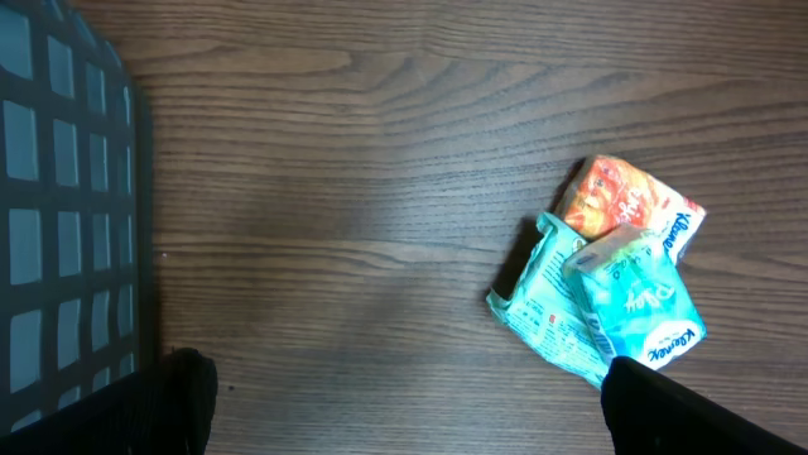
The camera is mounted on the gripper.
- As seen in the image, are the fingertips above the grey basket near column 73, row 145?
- no
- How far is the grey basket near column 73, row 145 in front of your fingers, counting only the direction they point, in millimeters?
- 94 millimeters
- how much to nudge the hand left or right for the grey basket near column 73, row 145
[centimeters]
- 13.6 centimeters left
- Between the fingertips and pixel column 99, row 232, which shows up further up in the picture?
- pixel column 99, row 232
